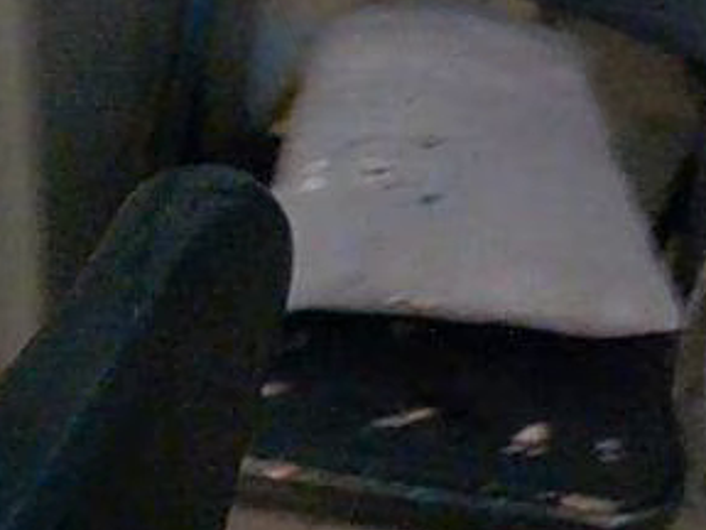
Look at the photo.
How far back from the lens is the spot at x=601, y=447? I need it in cm. Answer: 62.3 centimetres.
what's the real distance the spot at x=253, y=290 to the spot at x=457, y=104
I need it in cm. Answer: 62.6 centimetres.
Estimate the distance from the camera to the spot at x=427, y=428. I need it in cm. Answer: 62.7 centimetres.
Tell me the distance from the camera to the spot at x=457, y=104. I need it in cm. Answer: 70.7 centimetres.
Could you tell me how far apart the spot at x=393, y=87 and the spot at x=427, y=428 really are? I need it in cm. Answer: 24.2 centimetres.
what is distance of the spot at x=393, y=87 to the camera
I need it in cm. Answer: 71.2 centimetres.
Ranking the spot at x=253, y=290 and the spot at x=466, y=310 by distance from the camera, which comes out farther? Answer: The spot at x=466, y=310.
The spot at x=560, y=295 — depth? I need it in cm. Answer: 62.4 centimetres.
